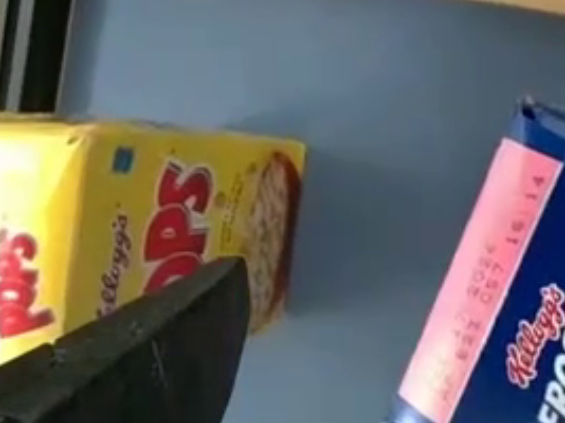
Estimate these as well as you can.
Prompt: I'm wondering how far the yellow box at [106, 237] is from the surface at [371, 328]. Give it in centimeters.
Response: They're about 11.9 centimeters apart.

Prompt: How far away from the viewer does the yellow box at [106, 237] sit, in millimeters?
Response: I'd say 175 millimeters.

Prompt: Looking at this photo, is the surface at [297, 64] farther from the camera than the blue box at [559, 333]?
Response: Yes

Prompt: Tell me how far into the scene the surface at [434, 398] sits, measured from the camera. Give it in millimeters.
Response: It's about 126 millimeters away.

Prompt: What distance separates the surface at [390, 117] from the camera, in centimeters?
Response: The surface at [390, 117] sits about 24.8 centimeters away.

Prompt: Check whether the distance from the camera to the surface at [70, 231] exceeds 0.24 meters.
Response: No

